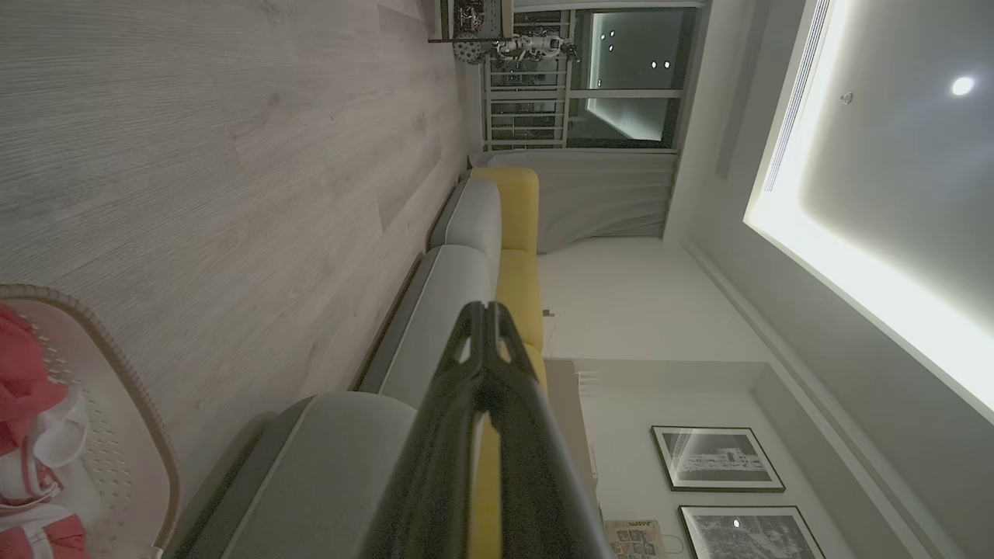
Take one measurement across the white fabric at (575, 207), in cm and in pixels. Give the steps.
Real size ~ 94.3 cm
Edge pixels: (574, 149), (576, 240)
Size in pixels = sqrt((576 - 574)**2 + (240 - 149)**2) = 91 px
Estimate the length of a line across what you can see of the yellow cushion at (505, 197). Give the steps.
Real size ~ 67.4 cm
Edge pixels: (505, 167), (505, 248)
Size in pixels = 248 - 167 = 81 px
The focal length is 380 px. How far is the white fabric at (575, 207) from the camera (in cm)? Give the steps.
Depth = focal length * real size / size in pixels = 380 * 94.3 / 91 = 393.8 cm
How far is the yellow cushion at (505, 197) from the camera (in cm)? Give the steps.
Depth = focal length * real size / size in pixels = 380 * 67.4 / 81 = 316.2 cm
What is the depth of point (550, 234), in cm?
405.3
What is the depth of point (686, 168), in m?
3.899
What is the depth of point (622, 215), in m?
4.099
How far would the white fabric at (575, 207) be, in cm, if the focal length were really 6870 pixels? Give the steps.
Depth = focal length * real size / size in pixels = 6870 * 94.3 / 91 = 7119.1 cm
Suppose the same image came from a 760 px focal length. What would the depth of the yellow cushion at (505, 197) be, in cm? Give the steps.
Depth = focal length * real size / size in pixels = 760 * 67.4 / 81 = 632.4 cm
